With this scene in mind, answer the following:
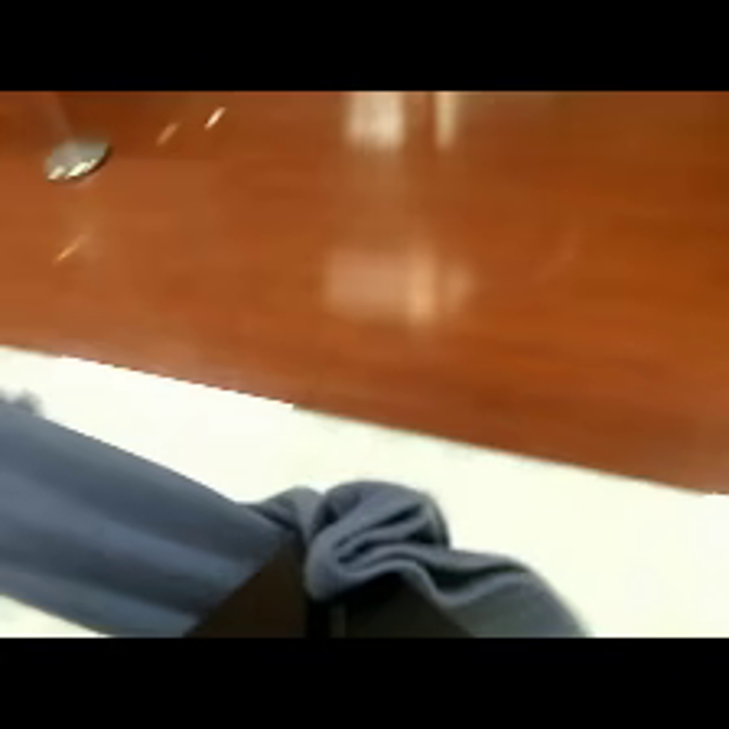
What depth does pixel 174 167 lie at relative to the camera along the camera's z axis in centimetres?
64.8

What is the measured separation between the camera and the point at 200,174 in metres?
0.635

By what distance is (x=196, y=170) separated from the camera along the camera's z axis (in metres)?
0.639
